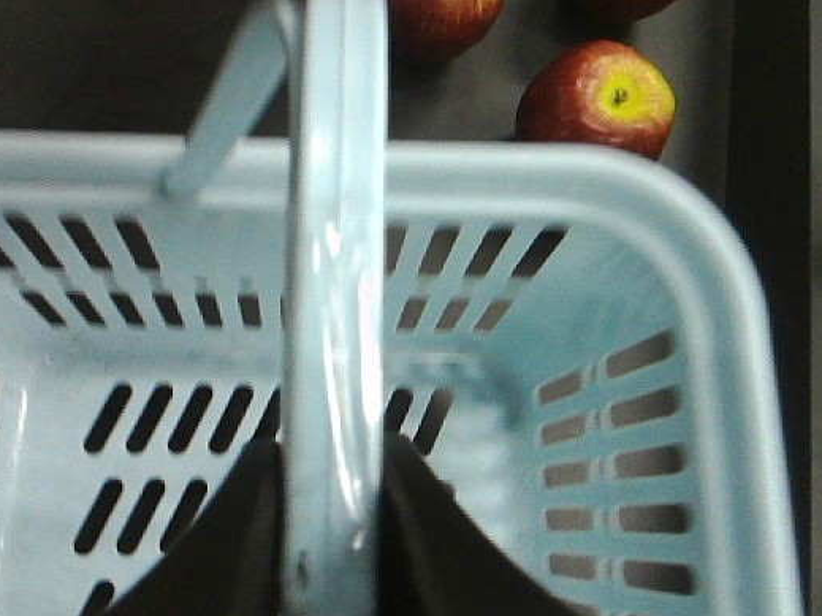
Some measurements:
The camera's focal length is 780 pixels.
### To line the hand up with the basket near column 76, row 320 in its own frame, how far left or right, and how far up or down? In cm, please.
Move 10.1 cm to the left and 5.6 cm down.

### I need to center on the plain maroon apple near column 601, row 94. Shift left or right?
I'd say right.

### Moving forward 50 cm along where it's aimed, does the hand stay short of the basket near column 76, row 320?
No

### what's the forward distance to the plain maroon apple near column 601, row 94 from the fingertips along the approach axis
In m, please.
0.290 m ahead.

